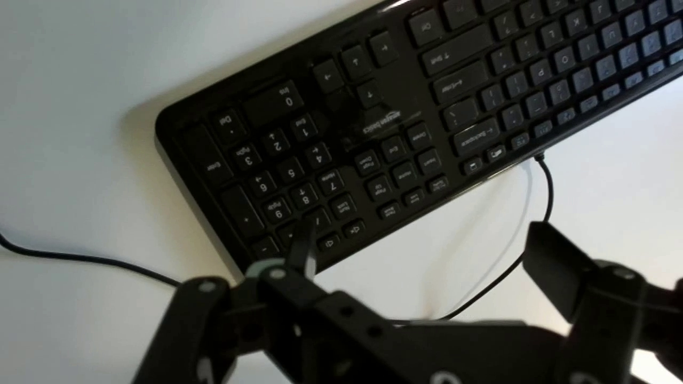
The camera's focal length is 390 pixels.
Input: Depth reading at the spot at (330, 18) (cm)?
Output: 23.8 cm
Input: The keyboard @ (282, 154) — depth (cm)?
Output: 23.9 cm
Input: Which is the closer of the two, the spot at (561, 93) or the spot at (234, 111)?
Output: The spot at (234, 111)
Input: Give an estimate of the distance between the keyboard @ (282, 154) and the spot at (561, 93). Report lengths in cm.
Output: 19.4 cm
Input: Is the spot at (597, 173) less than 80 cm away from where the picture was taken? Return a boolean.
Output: True
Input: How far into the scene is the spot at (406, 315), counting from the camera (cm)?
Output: 32.5 cm
